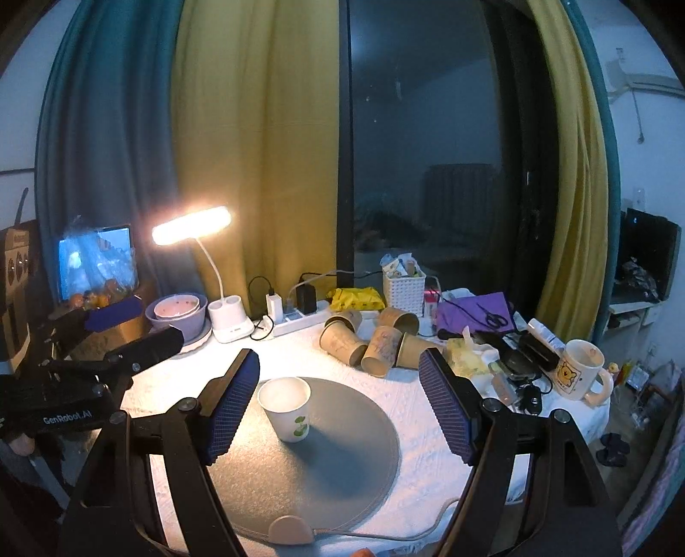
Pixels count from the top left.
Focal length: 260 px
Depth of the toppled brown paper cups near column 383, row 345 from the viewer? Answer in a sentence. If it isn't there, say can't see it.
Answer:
It's about 477 mm away.
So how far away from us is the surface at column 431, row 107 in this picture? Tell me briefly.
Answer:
Somewhere near 856 mm.
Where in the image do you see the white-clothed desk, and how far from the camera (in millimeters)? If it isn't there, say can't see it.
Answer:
column 411, row 411, 391 mm
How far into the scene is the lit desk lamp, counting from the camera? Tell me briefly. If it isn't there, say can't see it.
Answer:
Maybe 425 mm.
